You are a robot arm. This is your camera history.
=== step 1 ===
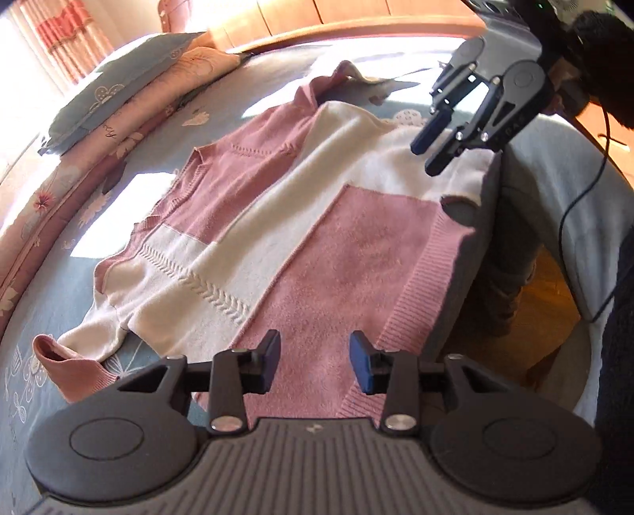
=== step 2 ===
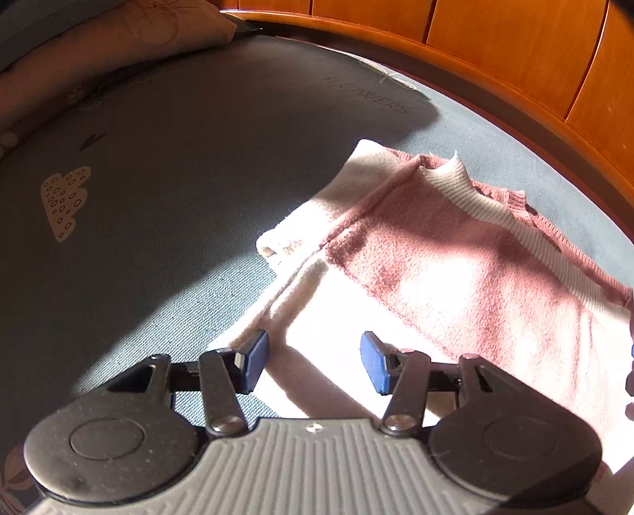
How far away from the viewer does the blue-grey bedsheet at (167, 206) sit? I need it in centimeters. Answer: 21.6cm
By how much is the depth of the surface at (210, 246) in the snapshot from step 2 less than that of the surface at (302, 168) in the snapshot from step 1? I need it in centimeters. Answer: 17.8cm
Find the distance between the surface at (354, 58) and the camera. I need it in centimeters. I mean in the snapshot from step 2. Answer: 43.1cm
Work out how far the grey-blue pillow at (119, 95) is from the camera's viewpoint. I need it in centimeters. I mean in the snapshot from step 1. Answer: 70.2cm
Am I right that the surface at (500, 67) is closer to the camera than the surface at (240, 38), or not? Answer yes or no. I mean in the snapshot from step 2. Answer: Yes
